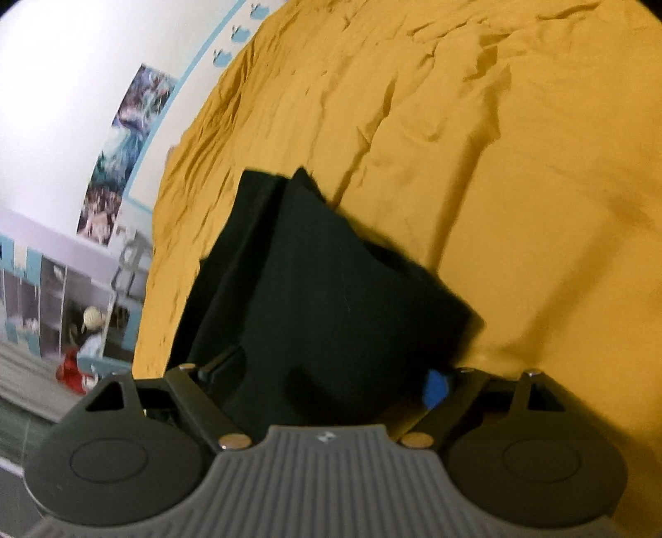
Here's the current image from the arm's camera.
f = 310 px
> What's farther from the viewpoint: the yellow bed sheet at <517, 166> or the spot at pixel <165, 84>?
the spot at pixel <165, 84>
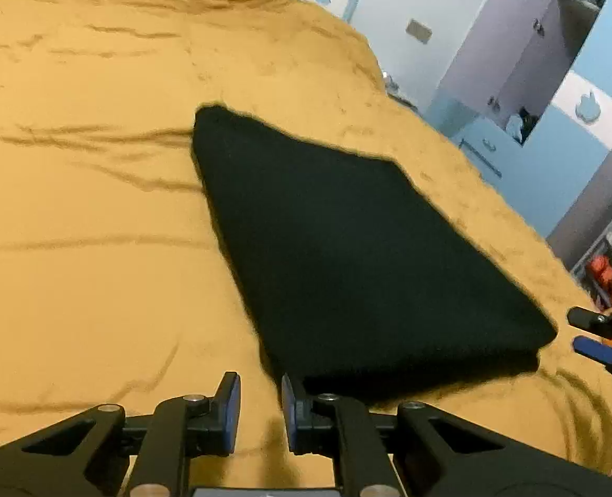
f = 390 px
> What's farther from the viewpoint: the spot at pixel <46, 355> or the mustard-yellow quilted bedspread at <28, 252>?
the mustard-yellow quilted bedspread at <28, 252>
